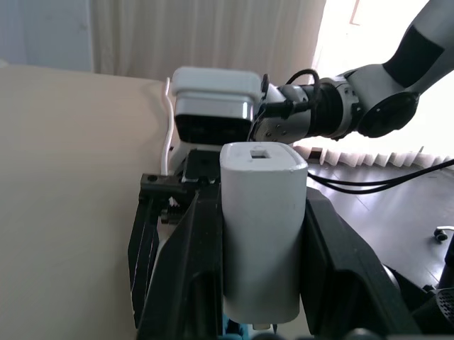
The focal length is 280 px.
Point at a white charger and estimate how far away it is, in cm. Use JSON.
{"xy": [260, 234], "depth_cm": 7.0}
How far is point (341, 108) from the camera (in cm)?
28.4
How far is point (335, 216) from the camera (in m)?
0.07
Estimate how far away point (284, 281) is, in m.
0.07
